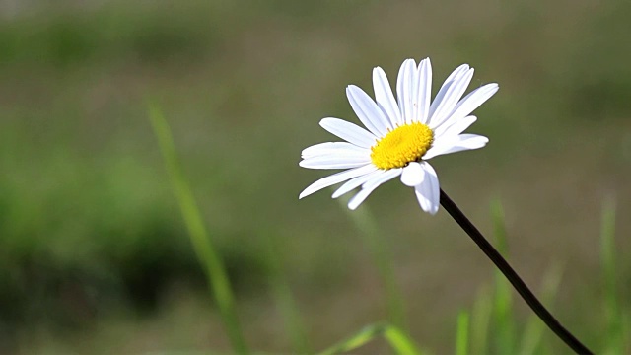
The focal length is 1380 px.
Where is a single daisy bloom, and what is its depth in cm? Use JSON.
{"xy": [399, 133], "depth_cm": 27.5}
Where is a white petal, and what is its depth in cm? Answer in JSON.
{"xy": [336, 178], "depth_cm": 26.3}
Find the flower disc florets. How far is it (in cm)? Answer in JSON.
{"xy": [402, 146], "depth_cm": 26.9}
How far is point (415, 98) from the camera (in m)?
0.285
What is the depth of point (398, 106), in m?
0.291
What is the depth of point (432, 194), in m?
0.244
